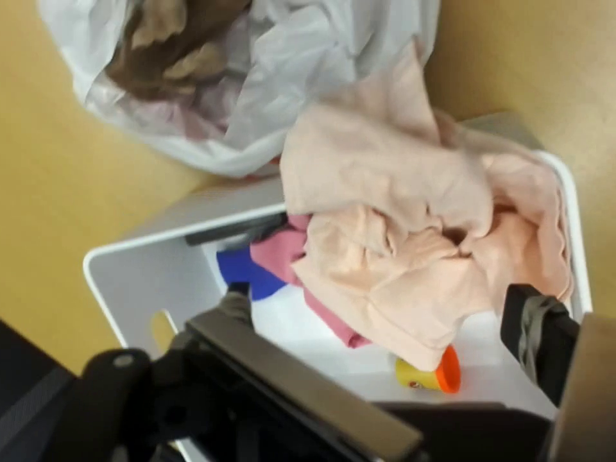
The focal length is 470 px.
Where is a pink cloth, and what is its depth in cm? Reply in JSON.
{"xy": [275, 252], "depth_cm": 43.9}
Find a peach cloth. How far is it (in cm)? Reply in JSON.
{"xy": [406, 181], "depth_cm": 28.0}
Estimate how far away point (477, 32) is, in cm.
38.6
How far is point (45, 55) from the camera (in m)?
0.528
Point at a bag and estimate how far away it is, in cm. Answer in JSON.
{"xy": [306, 45], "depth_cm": 37.1}
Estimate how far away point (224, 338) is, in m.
0.112
